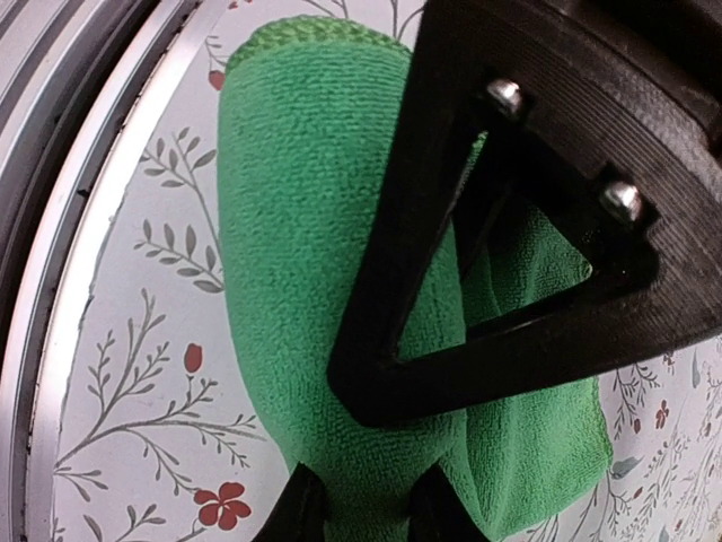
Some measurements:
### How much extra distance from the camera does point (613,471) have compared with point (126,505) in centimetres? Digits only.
5.9

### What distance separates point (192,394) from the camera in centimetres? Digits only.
10.0

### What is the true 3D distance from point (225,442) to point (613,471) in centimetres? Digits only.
18.3

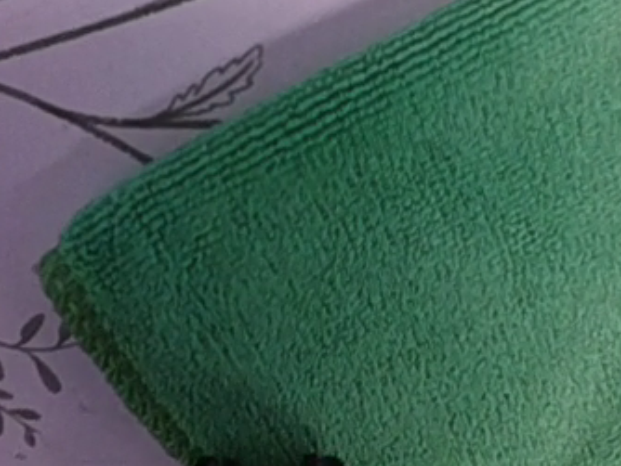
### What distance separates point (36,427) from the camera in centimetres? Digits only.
10.0

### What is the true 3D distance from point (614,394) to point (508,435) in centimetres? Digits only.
2.1

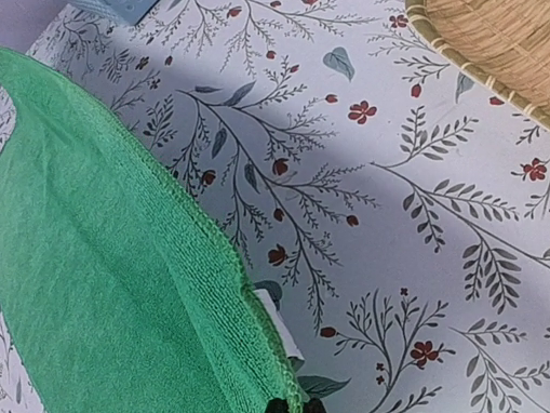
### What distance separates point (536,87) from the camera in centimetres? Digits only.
15.9

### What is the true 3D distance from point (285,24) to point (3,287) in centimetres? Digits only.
39.2

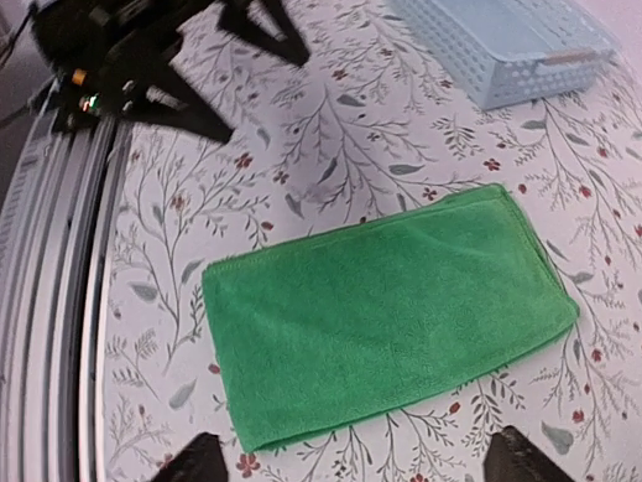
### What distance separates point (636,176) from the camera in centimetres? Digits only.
37.9

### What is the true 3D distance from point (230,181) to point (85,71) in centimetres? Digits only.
27.5

